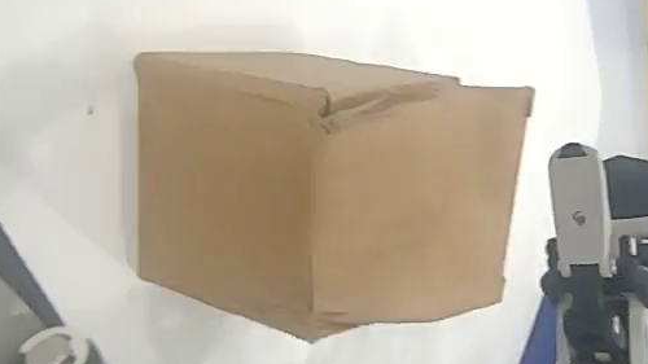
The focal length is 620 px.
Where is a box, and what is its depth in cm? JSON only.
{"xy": [307, 194], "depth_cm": 17.0}
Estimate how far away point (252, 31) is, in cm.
24.6
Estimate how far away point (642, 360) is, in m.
0.269
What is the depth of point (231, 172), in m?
0.183
